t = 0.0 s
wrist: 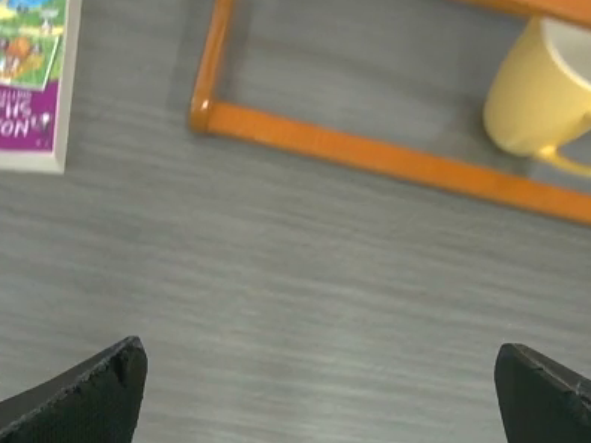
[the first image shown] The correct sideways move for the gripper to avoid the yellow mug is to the left.
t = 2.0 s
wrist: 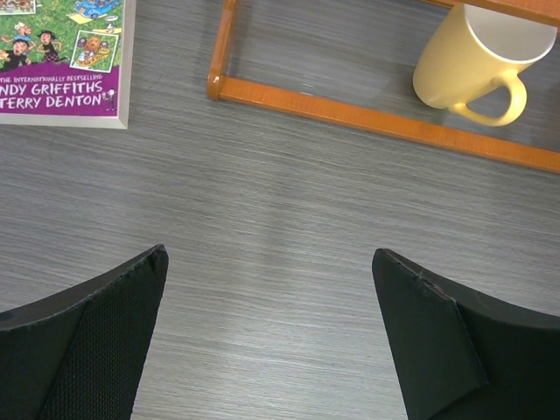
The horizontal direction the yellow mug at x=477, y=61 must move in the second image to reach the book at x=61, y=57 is left.
